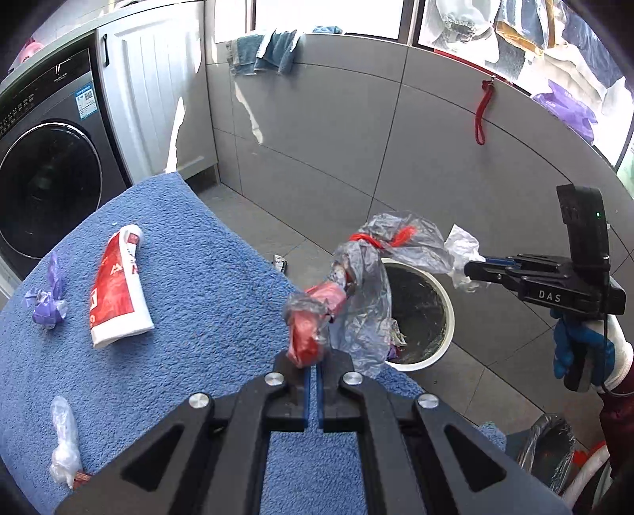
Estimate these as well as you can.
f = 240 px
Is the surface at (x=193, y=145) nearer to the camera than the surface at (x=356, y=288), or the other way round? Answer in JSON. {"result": "surface at (x=356, y=288)"}
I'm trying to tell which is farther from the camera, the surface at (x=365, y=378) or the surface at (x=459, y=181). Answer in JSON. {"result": "surface at (x=459, y=181)"}
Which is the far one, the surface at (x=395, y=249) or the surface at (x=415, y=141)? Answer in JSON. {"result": "surface at (x=415, y=141)"}
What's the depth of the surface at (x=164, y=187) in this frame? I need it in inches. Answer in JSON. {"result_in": 11.7}
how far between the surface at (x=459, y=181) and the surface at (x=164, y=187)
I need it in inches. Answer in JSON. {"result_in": 20.7}
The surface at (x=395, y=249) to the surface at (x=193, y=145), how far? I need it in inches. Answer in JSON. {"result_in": 40.2}
